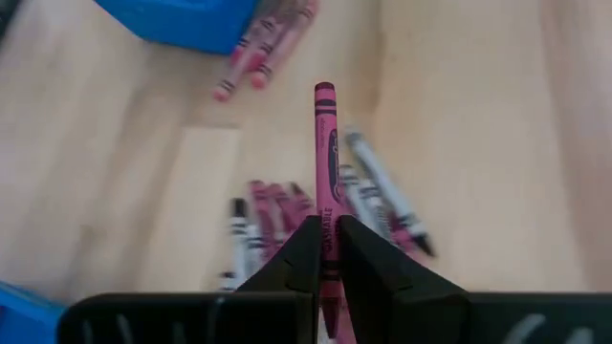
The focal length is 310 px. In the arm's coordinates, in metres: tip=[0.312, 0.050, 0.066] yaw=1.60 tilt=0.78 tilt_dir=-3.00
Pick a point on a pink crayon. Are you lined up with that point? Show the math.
Pink crayon: at (262, 75)
Where the gripper would land, going straight down: (338, 258)
Offset right in the picture ≈ -0.048 m
Offset up in the picture ≈ 0.127 m
Picture right, in the arm's axes = (cos(yaw), sin(yaw)) = (cos(1.60), sin(1.60)) = (-0.029, 1.000)
Picture up, in the arm's axes = (-sin(yaw), cos(yaw)) = (-1.000, -0.029)
Move = offset right · picture right + offset up · picture up = -0.048 · (-0.029, 1.000) + 0.127 · (-1.000, -0.029) = (-0.126, -0.052) m
New position = tip + move = (0.312, 0.050) + (-0.126, -0.052) = (0.186, -0.002) m
Distance to move = √((-0.126)² + (-0.052)²) = 0.136 m
Lined up (within 0.02 m)? 0.136 ≥ 0.02, so no
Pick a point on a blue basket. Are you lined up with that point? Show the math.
Blue basket: at (31, 310)
Where the gripper would land, going straight down: (338, 258)
Offset right in the picture ≈ -0.171 m
Offset up in the picture ≈ -0.028 m
Picture right, in the arm's axes = (cos(yaw), sin(yaw)) = (cos(1.60), sin(1.60)) = (-0.029, 1.000)
Picture up, in the arm's axes = (-sin(yaw), cos(yaw)) = (-1.000, -0.029)
Move = offset right · picture right + offset up · picture up = -0.171 · (-0.029, 1.000) + (-0.028) · (-1.000, -0.029) = (0.033, -0.170) m
New position = tip + move = (0.312, 0.050) + (0.033, -0.170) = (0.345, -0.120) m
Distance to move = √(0.033² + (-0.170)²) = 0.173 m
Lined up (within 0.02 m)? 0.173 ≥ 0.02, so no
